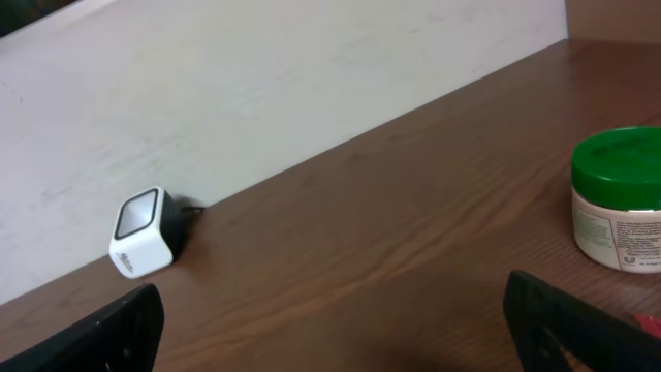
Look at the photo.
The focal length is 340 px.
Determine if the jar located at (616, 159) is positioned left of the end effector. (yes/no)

No

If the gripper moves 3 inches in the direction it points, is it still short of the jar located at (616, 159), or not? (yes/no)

Yes

